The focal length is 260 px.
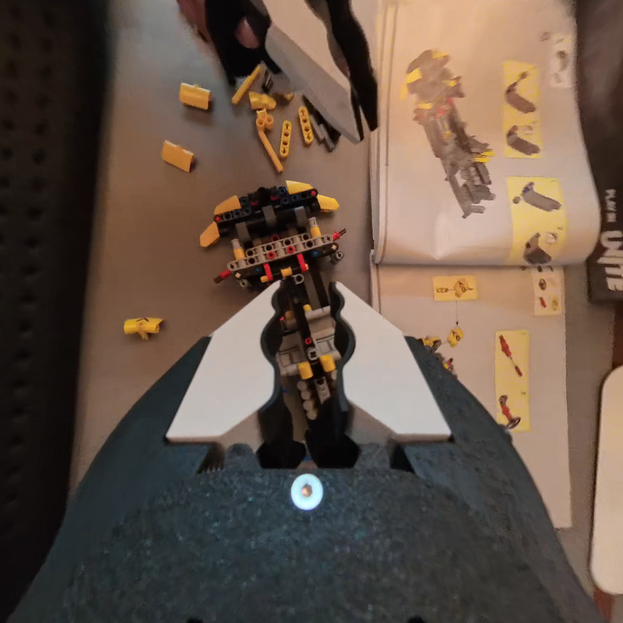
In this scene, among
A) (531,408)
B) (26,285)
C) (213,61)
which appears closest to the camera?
(26,285)

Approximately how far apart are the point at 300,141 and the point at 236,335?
0.218 metres

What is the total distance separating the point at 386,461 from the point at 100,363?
0.840 ft

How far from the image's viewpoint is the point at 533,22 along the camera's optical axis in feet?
0.841

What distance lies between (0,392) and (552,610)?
0.313 m

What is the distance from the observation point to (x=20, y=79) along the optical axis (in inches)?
7.79

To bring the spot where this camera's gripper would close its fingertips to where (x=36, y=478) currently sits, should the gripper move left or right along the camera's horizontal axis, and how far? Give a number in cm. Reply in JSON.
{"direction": "left", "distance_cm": 21.2}

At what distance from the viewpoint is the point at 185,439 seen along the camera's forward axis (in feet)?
0.205

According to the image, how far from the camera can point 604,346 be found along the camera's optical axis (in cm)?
26.2

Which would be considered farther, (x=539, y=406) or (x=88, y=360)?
(x=539, y=406)

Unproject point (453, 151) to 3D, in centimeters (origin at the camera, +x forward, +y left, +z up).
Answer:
(24.3, -13.2, 14.9)

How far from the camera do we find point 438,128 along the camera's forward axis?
0.244 metres

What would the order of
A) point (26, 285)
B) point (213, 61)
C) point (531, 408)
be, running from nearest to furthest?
point (26, 285), point (213, 61), point (531, 408)

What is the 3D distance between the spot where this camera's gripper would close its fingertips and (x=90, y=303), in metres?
0.199

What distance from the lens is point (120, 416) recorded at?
0.223 metres

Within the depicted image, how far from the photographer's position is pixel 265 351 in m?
0.090

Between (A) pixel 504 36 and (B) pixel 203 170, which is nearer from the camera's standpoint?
(B) pixel 203 170

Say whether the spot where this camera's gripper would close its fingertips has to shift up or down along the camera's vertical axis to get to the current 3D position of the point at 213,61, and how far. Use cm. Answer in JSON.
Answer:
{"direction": "up", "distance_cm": 20.6}

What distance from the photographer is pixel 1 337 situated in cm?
19.7

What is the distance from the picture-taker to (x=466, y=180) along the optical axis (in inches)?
9.44

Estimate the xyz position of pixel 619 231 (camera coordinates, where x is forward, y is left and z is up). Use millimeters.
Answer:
(233, -275, 71)

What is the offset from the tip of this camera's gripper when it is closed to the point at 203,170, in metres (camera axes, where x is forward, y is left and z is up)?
(0.078, 0.094, 0.109)

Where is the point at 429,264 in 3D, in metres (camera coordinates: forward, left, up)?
(0.235, -0.106, 0.042)

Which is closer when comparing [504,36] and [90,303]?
[90,303]

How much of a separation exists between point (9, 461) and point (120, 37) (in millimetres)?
356

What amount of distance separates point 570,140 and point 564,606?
35.8cm

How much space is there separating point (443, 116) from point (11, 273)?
0.386 m
